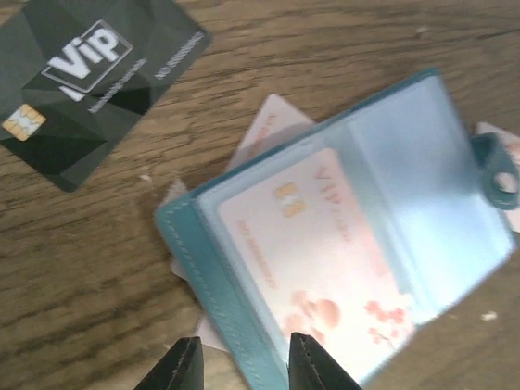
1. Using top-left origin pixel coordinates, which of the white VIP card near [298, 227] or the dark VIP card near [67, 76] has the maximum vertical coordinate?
the white VIP card
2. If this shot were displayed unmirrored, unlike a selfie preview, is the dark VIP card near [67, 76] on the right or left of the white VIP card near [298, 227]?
left
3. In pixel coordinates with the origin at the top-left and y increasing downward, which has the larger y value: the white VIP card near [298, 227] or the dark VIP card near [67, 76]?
the white VIP card
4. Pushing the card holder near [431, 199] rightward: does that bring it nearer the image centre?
no
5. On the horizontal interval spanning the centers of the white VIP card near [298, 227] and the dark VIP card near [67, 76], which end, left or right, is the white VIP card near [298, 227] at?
right
